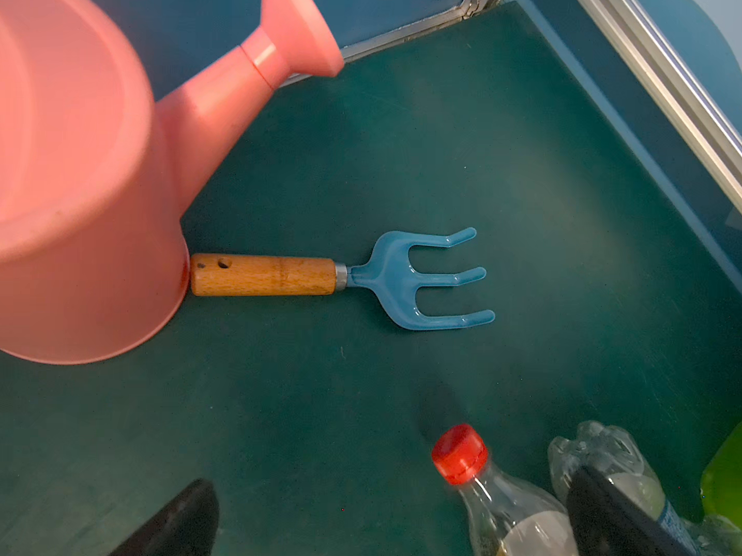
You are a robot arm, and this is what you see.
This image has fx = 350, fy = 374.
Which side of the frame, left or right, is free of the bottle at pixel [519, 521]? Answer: left
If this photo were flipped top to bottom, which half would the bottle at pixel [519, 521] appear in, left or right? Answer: right
